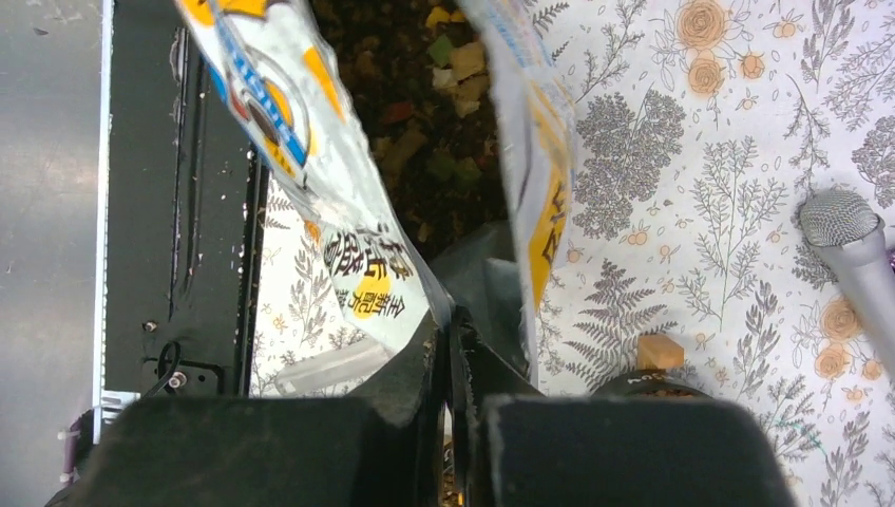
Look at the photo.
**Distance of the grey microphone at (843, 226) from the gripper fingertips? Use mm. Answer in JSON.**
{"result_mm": 367}

